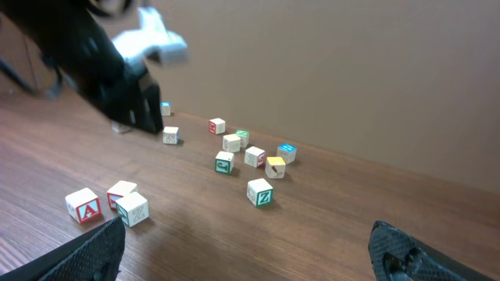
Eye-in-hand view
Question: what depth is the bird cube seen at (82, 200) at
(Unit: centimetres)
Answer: Depth: 32.9 centimetres.

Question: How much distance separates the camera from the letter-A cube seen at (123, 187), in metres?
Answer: Depth: 0.361 metres.

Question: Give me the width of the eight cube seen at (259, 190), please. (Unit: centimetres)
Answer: 4.1 centimetres

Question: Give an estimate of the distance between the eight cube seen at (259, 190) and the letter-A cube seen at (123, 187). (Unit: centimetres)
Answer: roughly 19.8 centimetres

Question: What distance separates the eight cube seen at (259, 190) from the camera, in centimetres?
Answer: It's about 39.1 centimetres away.

